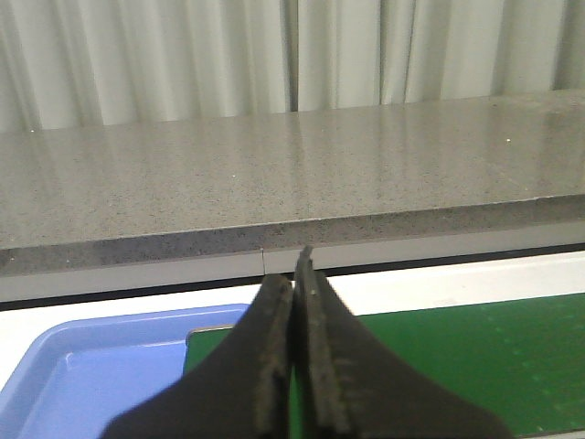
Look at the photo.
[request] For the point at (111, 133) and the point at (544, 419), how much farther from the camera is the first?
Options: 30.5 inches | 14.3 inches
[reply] 30.5 inches
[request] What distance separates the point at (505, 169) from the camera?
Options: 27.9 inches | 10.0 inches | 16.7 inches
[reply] 27.9 inches
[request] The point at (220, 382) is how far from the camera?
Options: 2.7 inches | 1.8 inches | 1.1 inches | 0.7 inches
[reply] 2.7 inches
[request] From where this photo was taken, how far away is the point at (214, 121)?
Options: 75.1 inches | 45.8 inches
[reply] 45.8 inches
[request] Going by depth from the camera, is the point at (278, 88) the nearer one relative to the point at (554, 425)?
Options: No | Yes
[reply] No
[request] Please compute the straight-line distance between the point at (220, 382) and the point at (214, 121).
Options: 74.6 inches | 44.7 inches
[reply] 44.7 inches
